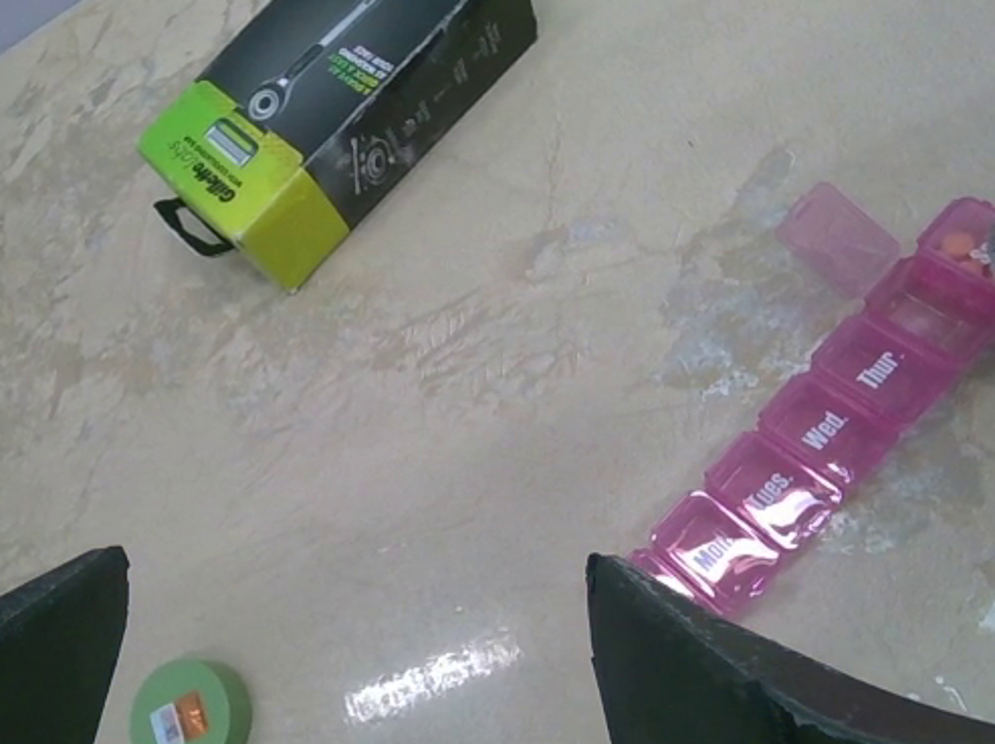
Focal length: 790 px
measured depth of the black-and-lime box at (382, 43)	36 cm
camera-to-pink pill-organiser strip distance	27 cm
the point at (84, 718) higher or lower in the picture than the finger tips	lower
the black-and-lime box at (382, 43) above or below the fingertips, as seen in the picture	above
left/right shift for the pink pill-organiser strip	18 cm to the right
